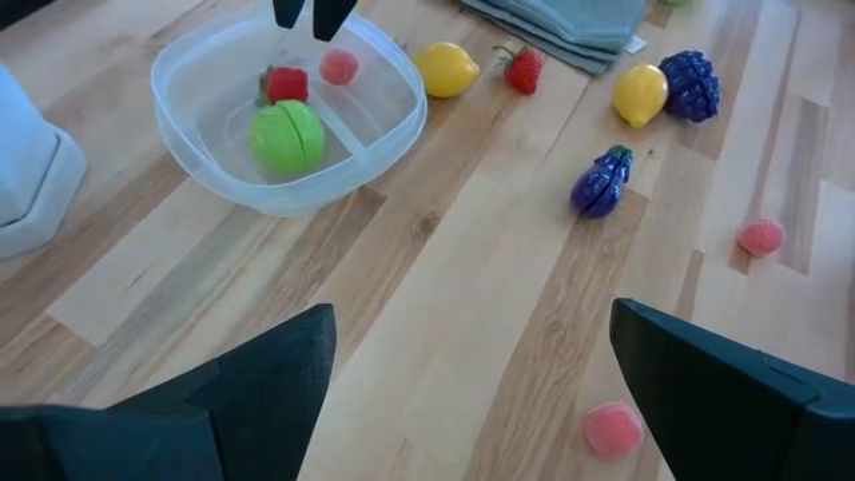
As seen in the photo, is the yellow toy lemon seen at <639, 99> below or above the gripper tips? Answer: above
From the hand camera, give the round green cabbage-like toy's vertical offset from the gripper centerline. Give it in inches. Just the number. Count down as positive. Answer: -1.2
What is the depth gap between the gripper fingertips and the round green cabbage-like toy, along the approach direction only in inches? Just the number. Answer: 7.9
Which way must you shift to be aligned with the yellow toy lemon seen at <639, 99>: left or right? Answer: right
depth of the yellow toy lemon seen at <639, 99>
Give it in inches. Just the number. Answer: 14.4
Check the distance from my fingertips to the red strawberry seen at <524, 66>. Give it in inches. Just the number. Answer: 12.8
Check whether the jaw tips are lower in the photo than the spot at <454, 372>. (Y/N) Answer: N
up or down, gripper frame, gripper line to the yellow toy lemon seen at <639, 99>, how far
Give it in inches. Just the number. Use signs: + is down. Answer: -1.8
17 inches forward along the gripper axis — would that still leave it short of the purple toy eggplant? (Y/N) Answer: N
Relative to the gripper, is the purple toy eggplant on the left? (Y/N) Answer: N
